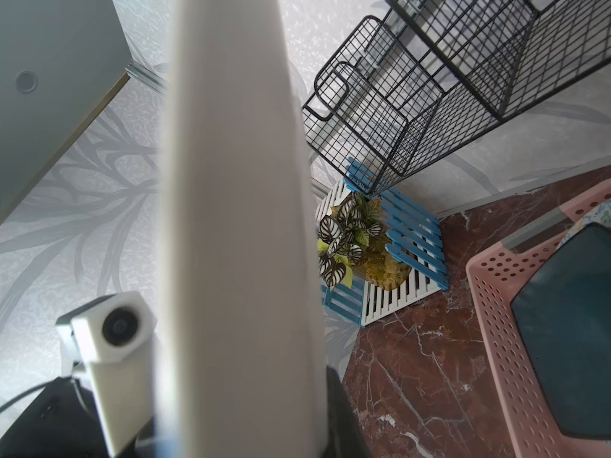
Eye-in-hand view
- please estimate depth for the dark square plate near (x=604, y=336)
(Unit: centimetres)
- About 27.3 centimetres.
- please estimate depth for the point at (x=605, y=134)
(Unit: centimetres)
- About 39.5 centimetres.
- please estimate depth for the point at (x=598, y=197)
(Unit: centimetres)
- About 32.1 centimetres.
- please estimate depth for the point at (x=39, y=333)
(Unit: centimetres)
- About 60.4 centimetres.
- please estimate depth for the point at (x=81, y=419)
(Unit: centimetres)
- About 18.3 centimetres.
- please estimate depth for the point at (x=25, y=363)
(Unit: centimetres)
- About 58.8 centimetres.
